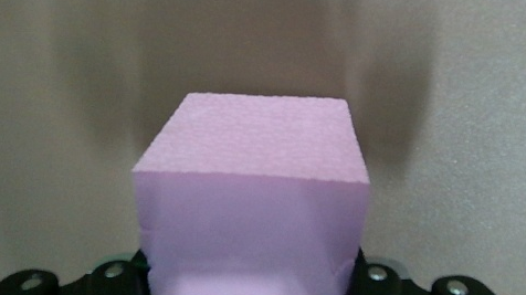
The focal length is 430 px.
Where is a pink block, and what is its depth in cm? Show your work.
Location: (252, 182)
Opposite edges: (139, 219), (363, 219)
Span in pixels = 363 − 139 = 224 px
Real span ≈ 5.6 cm
Depth = focal length × real span ÷ span in pixels = 430 × 5.6 ÷ 224 = 10.8 cm
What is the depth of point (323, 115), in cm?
14.3
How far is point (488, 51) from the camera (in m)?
0.145
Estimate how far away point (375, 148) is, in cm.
16.1
